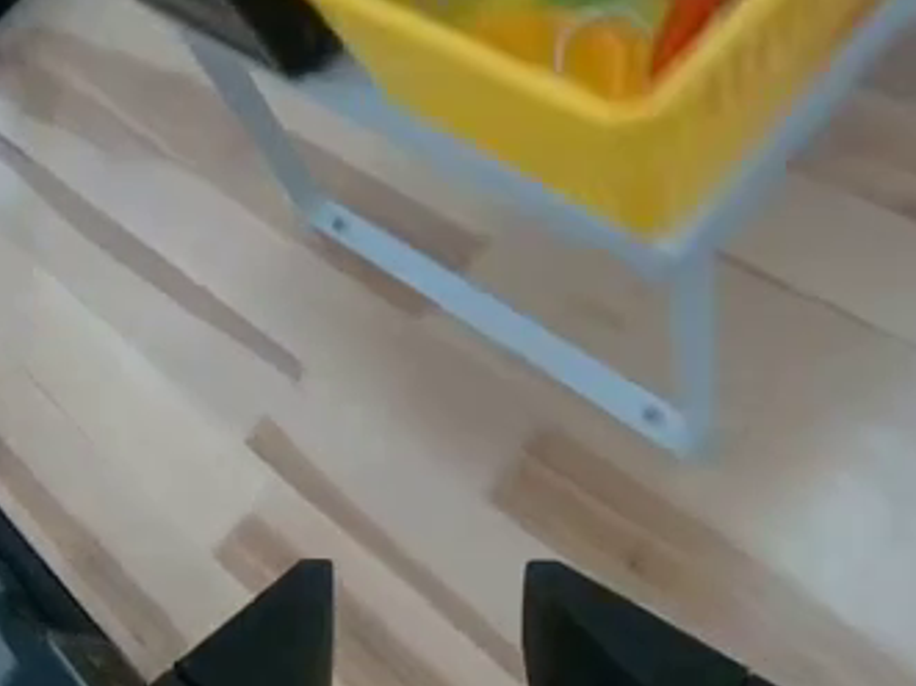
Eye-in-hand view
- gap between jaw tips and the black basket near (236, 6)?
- I'd put it at 7.3 inches.
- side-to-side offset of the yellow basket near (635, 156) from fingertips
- 1.7 inches to the right to line up with the yellow basket near (635, 156).
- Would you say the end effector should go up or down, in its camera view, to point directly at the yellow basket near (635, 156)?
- Up in the wrist-cam view.
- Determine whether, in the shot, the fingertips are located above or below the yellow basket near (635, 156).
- In the shot, the fingertips are below the yellow basket near (635, 156).
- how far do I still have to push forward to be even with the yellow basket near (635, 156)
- The yellow basket near (635, 156): 3.1 inches.
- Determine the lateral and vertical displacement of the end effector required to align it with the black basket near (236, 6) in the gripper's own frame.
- The in-plane displacement from the gripper axis to the black basket near (236, 6) amounts to 1.5 inches to the left and 3.1 inches up.
